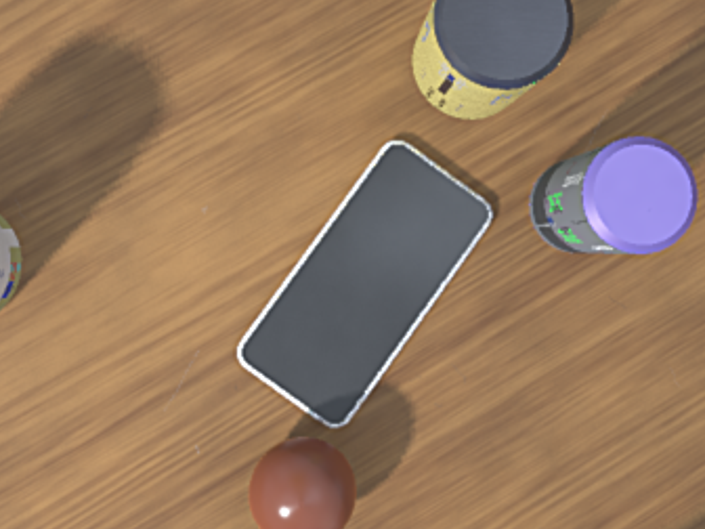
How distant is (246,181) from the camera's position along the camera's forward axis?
1.988 feet

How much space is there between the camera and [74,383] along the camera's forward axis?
605mm

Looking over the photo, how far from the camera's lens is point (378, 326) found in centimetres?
60.1

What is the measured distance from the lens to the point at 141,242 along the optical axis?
0.605 metres

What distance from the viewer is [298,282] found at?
599mm

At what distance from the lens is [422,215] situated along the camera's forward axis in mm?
601

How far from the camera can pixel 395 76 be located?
607 mm

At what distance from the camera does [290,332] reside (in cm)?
60.0

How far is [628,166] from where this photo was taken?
1.565 feet
